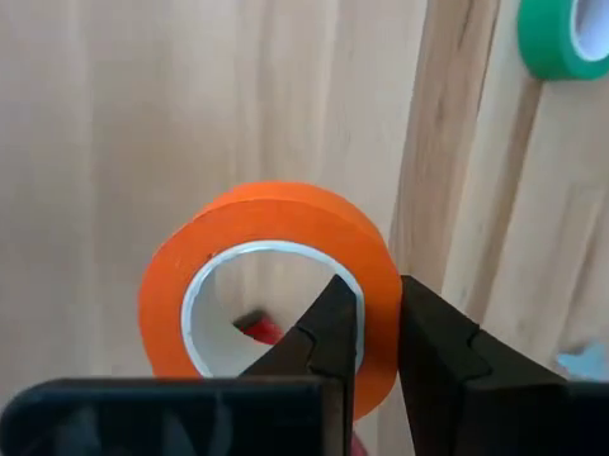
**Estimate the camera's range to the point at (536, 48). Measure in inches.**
8.1 inches.

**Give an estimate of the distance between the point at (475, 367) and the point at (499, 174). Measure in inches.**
About 8.0 inches.

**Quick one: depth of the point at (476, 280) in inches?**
The depth is 10.0 inches.

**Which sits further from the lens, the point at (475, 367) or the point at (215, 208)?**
The more distant is the point at (215, 208).

